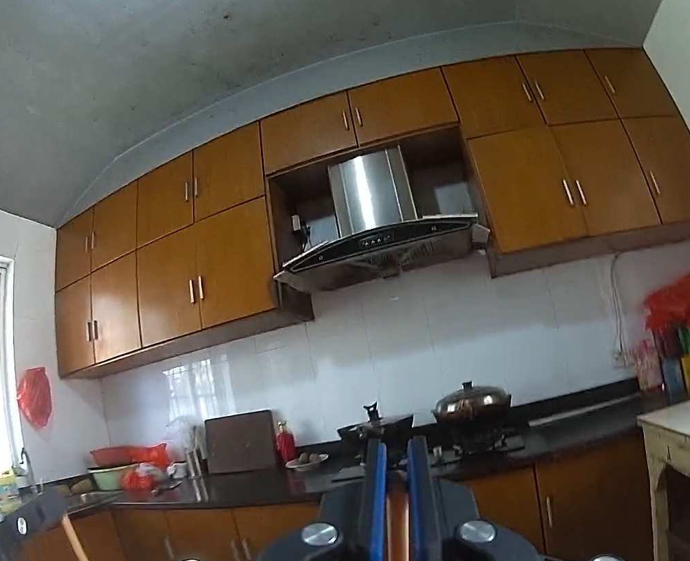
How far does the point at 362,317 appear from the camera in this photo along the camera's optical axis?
1968 millimetres

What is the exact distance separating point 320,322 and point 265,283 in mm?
402

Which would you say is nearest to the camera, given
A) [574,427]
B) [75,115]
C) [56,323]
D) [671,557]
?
[671,557]

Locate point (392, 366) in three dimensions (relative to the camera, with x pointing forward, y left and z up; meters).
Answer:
(1.875, -0.213, -0.385)

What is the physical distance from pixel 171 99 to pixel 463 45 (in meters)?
1.451

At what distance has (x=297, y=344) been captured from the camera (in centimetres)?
203.3

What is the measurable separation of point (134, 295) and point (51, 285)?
813mm

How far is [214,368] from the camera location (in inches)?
84.62

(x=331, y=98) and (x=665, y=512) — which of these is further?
(x=331, y=98)

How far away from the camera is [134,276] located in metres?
1.978

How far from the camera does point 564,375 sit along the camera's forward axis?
164.5 centimetres

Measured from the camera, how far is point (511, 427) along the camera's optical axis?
1586mm

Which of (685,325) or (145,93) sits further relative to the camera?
(145,93)

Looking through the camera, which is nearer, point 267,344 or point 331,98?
point 331,98

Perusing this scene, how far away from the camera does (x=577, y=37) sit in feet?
5.275

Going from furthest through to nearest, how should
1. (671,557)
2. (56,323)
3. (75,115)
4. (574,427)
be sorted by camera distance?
(56,323)
(75,115)
(574,427)
(671,557)

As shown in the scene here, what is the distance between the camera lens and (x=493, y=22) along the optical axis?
1719 millimetres

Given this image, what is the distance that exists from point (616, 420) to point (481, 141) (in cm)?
120.8

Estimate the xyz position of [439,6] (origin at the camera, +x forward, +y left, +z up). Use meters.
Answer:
(1.614, -0.375, 1.281)

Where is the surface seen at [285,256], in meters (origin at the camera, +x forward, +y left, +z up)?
(1.862, 0.264, 0.111)

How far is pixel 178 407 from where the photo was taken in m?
2.172

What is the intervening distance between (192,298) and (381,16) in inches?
60.31

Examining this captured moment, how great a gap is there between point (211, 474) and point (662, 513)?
2023mm
